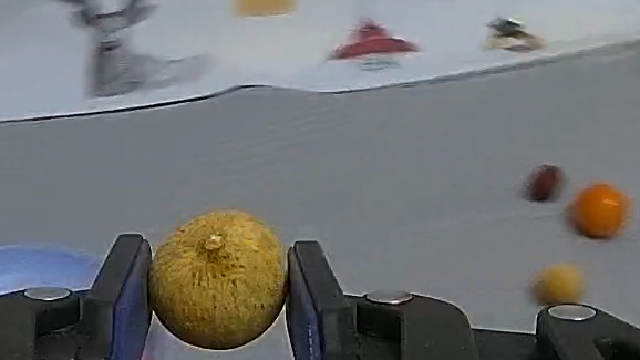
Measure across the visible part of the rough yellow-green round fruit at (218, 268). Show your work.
Real size ≈ 2.2 cm
Edge pixels: (218, 211), (218, 350)
Apparent size = 350 - 211 = 139 px
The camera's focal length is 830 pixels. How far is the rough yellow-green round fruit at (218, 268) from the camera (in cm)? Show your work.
Depth = focal length * real size / apparent size = 830 * 2.2 / 139 = 13.1 cm
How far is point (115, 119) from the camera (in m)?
0.742
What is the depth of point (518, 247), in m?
0.523
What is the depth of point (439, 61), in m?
0.764
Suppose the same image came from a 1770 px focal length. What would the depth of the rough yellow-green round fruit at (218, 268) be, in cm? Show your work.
Depth = focal length * real size / apparent size = 1770 * 2.2 / 139 = 28.0 cm
